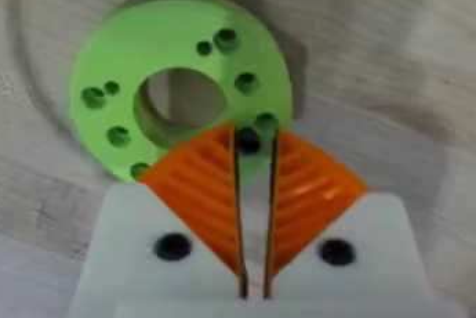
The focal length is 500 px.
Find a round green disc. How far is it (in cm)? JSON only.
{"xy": [181, 28], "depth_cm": 18.4}
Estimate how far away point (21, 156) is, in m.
0.234
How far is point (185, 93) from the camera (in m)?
0.216
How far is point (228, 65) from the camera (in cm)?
19.3
